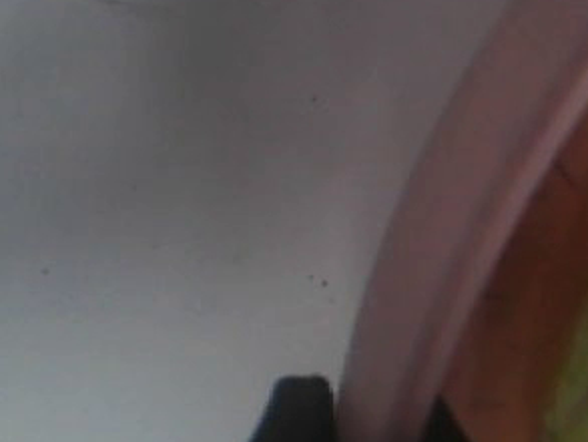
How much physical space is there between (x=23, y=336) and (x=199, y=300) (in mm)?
31

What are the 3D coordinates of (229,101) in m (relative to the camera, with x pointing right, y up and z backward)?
(-0.011, 0.021, -0.172)

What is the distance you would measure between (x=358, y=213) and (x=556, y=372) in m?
0.080

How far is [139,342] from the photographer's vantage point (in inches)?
7.26

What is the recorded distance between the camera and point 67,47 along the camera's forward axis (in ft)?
0.525

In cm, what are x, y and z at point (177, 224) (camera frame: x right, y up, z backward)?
(-2.0, 0.0, -17.8)

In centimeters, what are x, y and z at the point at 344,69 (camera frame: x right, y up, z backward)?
(0.9, 2.7, -17.6)

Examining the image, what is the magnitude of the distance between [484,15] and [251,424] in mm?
91

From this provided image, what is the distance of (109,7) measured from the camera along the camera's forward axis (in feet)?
0.524

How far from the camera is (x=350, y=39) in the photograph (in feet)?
0.572

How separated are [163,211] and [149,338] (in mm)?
25

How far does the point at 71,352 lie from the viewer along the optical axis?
181 millimetres

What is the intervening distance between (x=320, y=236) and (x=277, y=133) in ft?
0.074

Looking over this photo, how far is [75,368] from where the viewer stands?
0.182 metres

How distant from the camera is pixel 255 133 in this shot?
6.91 inches

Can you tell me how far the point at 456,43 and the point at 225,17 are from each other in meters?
0.044

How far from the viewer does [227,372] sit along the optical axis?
193 mm

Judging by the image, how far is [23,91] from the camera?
6.32 inches
